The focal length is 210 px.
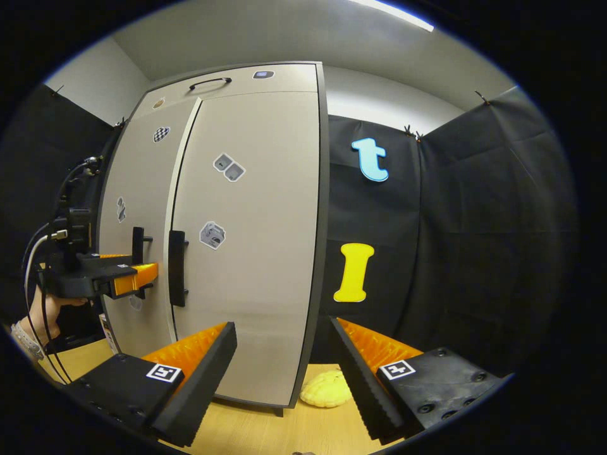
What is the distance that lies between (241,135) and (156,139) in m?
0.199

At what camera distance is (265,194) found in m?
0.309

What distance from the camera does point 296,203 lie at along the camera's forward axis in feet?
1.014

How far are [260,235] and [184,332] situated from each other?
0.271 metres

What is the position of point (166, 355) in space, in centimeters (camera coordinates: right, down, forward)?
(-7.4, 8.3, 7.0)

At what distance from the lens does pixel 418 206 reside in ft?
2.942

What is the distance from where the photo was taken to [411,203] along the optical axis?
0.899 metres

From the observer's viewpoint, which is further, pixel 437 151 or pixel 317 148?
pixel 437 151

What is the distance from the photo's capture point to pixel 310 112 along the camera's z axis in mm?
319

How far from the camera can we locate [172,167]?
293 mm

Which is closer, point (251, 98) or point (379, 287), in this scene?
point (251, 98)

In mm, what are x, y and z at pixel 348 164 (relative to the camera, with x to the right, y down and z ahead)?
(226, -346, 918)

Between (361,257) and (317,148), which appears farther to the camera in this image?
(361,257)

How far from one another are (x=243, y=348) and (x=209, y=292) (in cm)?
13.8

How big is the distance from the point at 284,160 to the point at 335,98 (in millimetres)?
1046

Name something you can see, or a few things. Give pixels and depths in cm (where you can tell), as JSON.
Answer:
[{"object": "cabinet", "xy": [246, 253], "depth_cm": 30.3}, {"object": "wooden bench", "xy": [265, 430]}]

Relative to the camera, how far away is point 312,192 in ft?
1.019

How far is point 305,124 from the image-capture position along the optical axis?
317 mm
